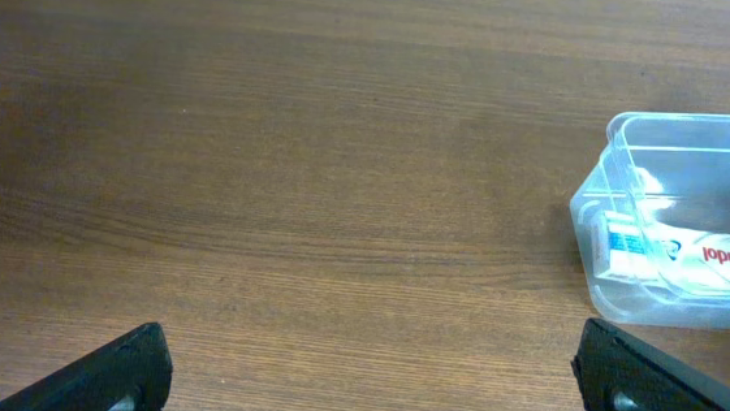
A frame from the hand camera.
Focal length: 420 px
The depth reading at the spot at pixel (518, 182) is 377 millimetres.
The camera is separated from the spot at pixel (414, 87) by 433 millimetres.
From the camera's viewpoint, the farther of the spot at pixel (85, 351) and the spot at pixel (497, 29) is the spot at pixel (497, 29).
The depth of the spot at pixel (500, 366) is 300 millimetres.
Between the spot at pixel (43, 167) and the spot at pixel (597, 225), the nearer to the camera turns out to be the spot at pixel (597, 225).
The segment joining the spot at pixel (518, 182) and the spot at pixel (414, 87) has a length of 145 millimetres.
